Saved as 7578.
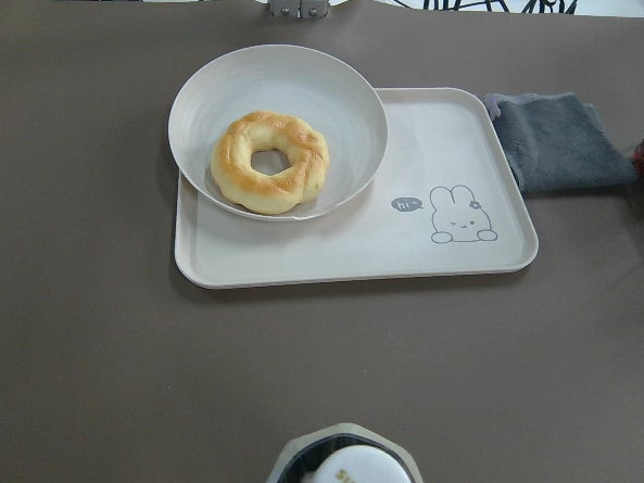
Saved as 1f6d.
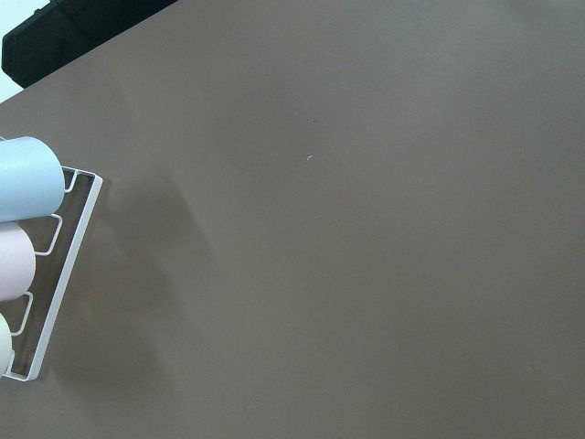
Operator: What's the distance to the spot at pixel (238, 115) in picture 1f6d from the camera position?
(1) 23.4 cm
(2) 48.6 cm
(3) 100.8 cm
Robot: (2) 48.6 cm
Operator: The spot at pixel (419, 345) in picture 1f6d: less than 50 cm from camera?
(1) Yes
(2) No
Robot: (1) Yes
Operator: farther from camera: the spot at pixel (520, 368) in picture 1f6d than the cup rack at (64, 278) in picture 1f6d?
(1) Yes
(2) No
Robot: (2) No
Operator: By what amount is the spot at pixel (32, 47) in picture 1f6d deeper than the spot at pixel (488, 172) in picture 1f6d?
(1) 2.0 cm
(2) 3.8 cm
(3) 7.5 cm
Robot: (3) 7.5 cm
